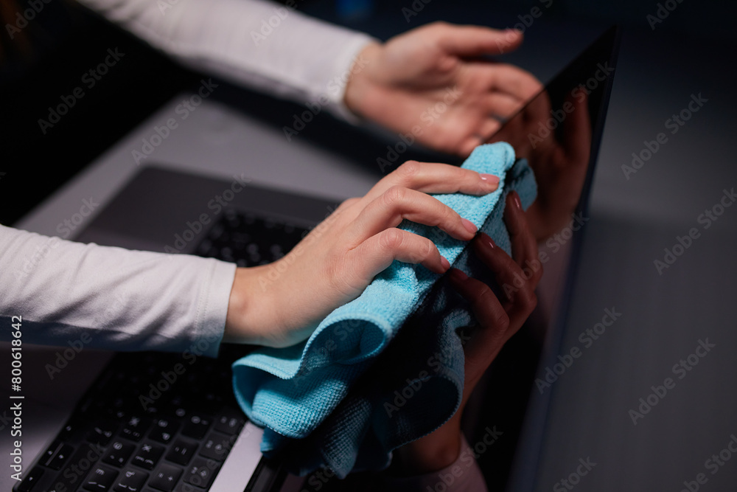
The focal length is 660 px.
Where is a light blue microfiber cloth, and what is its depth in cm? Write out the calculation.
Pixel: (357, 361)
Edges: (283, 461), (531, 172)
Size in pixels = √((531 − 283)² + (461 − 172)²) = 381 px
True size ≈ 20.0 cm
Depth = focal length × true size / size in pixels = 660 × 20.0 / 381 = 34.6 cm
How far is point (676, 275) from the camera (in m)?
0.443
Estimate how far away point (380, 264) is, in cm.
35.2
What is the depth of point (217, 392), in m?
0.409
